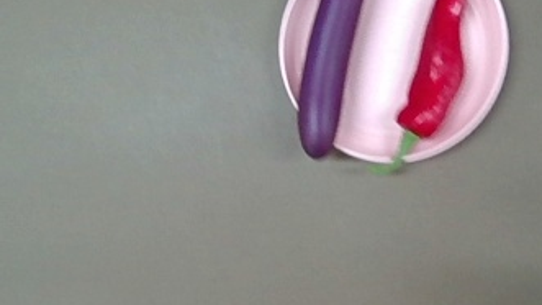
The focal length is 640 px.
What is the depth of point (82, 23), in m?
0.613
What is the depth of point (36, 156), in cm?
63.5
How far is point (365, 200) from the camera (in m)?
0.599
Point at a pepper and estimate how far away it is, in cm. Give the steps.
Pixel: (442, 63)
Endpoints: (415, 77), (456, 91)
Span in the image = sqrt((456 - 415)^2 + (91 - 77)^2) = 43 px
Real span: about 3.8 cm
Distance from the camera = focal length * real span / span in the image = 640 * 3.8 / 43 = 56.6 cm
